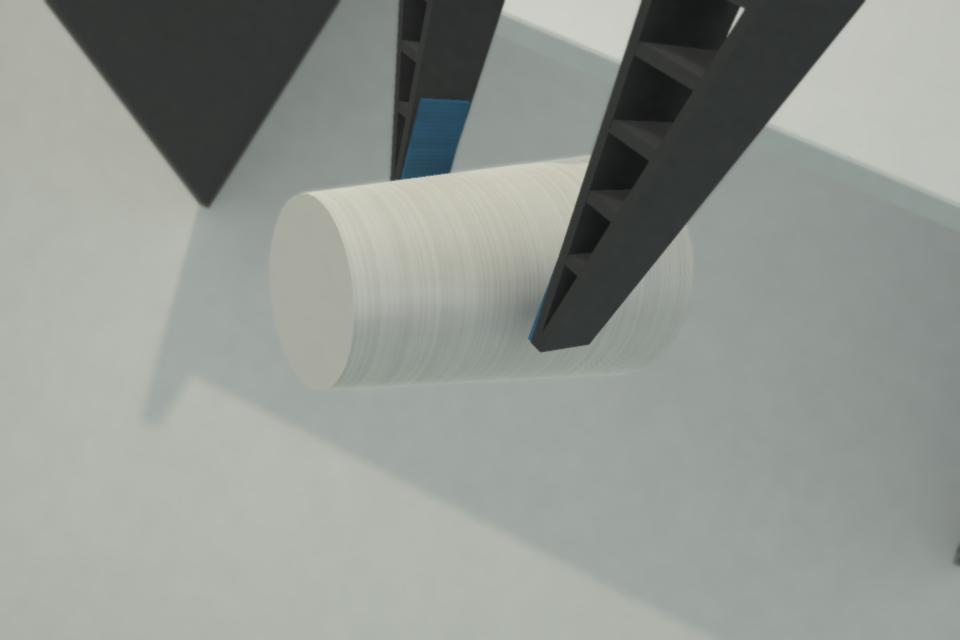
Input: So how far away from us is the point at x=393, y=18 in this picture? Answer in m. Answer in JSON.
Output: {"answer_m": 1.61}
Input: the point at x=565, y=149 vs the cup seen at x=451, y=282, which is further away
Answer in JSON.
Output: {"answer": "point at x=565, y=149"}
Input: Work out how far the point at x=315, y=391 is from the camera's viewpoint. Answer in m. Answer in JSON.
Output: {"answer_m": 1.40}
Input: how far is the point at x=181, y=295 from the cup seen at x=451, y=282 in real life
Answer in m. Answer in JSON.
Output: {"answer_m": 1.34}
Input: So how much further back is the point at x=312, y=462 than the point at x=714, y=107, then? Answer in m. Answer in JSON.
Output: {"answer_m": 1.21}
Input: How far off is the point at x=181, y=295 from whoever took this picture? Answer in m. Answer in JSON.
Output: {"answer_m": 1.45}
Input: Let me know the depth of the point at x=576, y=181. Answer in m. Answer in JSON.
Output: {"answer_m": 0.24}
